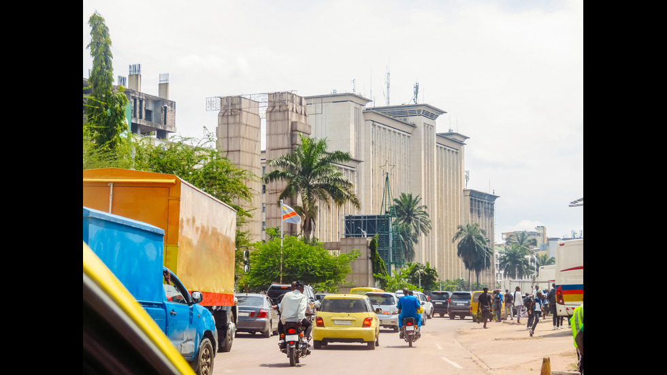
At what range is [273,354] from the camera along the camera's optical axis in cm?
1811

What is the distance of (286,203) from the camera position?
2539 inches

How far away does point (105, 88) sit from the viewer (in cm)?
2488

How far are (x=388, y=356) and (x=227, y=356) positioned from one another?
13.1 feet

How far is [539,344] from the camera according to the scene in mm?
21969

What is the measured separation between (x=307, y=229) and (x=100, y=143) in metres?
23.5

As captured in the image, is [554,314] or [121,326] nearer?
[121,326]

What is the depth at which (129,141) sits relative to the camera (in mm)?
29719

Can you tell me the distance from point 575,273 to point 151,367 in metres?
25.5

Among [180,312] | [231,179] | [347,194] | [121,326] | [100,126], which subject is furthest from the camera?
[347,194]

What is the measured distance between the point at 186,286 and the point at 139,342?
1302 cm

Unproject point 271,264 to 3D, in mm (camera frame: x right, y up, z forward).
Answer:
(-4040, -4989, 47906)

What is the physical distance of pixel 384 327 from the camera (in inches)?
1246

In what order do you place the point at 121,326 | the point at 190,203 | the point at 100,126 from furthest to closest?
the point at 100,126 > the point at 190,203 > the point at 121,326

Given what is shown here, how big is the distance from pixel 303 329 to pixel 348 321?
4583 millimetres

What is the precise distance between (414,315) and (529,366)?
6476mm

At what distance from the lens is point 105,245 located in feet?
26.7

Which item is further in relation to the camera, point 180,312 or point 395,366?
point 395,366

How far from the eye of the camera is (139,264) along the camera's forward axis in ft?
30.0

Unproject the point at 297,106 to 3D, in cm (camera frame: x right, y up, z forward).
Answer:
(-366, 829, 7556)

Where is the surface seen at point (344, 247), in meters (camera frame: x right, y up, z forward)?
(0.95, -5.38, 66.31)

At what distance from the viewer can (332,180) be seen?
46969mm

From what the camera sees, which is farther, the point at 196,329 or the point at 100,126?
the point at 100,126
